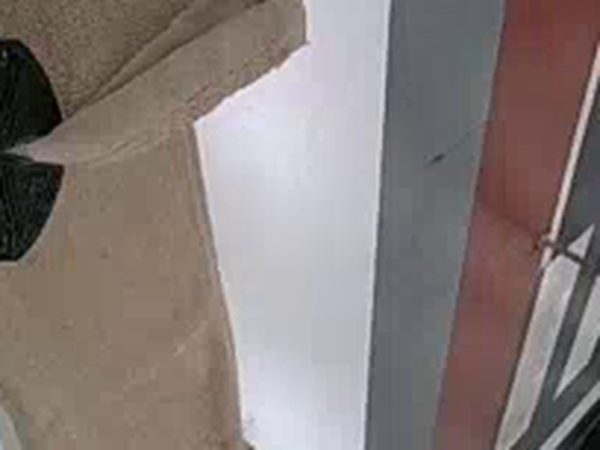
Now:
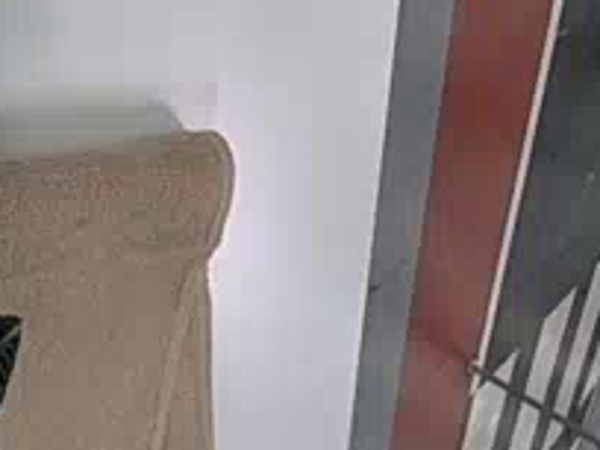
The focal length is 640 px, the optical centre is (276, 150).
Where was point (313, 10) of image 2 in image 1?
out of view
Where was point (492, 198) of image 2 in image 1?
[570, 67]
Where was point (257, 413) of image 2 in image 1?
[264, 228]
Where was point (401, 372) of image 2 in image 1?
[467, 243]
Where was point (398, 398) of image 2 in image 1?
[464, 268]
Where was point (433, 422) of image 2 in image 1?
[501, 293]
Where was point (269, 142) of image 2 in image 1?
out of view
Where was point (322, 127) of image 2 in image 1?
out of view
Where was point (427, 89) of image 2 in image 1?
out of view
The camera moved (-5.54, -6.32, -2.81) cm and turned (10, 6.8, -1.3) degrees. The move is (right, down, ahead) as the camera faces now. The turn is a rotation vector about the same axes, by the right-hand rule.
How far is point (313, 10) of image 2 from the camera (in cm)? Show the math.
Match in image 1: out of view, so can't triangulate
Depth by eye ≈ 39.9 cm
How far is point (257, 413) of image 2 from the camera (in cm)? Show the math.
Match in image 1: (264, 228)
Lens distortion: small
With the camera's turn undone = (264, 228) rotated by (-10, -6.8, 1.3) degrees = (182, 345)
Shift in x = 182 - 257 = -75 px
Pixels from centre = 182 - 276 = -94 px
Depth = (focal length · move right - pixels from centre · move ahead) / shift = (640 · (-5.54) - (-94) · (-2.81)) / (-75) = (-3545.6 - 264.14) / (-75) = -3809.74 / (-75) = 50.8 cm
